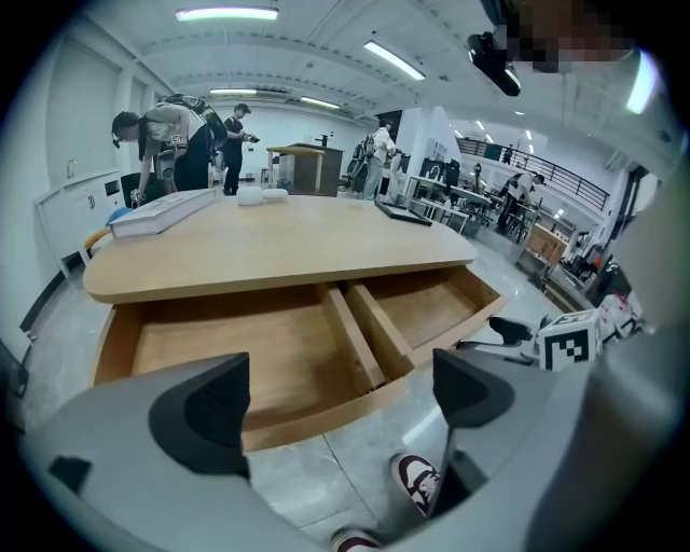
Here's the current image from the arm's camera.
Q: Measure how far the surface at (431, 189) and the surface at (252, 242) are from each other. I need it in centimeters. Return JSON.
A: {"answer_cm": 384.8}
Q: How much farther from the camera is the surface at (440, 286) than the surface at (437, 335)? I need it in centimeters. Return JSON.
A: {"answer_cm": 12.6}
Q: Which is closer: the surface at (392, 411), the surface at (252, 242)? Return JSON.
A: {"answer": "surface at (252, 242)"}
Q: Please report the distance between the lens and the surface at (431, 189). I need it in centimeters. Return JSON.
A: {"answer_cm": 298.1}
Q: Where along the depth axis is the surface at (437, 317), counting from the camera? I need it in centimeters. Return JSON.
A: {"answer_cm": 31.3}
